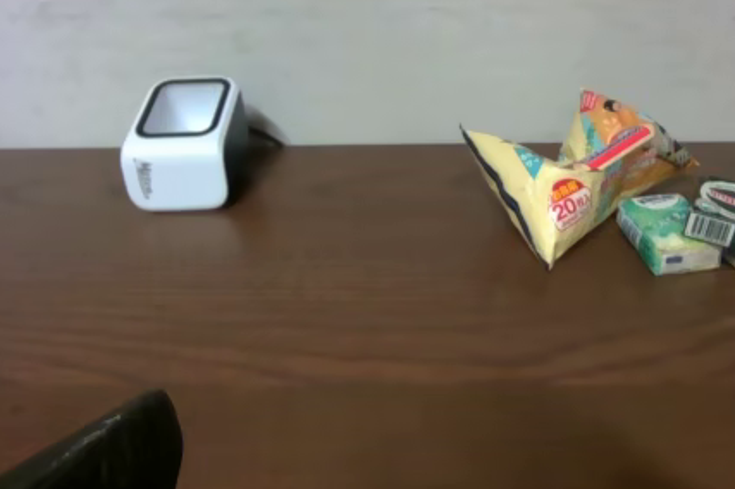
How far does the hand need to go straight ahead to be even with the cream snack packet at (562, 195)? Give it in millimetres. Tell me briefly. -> 315 mm more.
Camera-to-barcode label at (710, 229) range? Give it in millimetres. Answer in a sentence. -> The depth is 393 mm.
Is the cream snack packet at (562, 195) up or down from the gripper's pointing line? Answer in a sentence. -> Move the gripper down.
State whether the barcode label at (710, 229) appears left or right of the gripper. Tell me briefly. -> Confirmed: right.
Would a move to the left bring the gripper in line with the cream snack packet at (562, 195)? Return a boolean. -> False
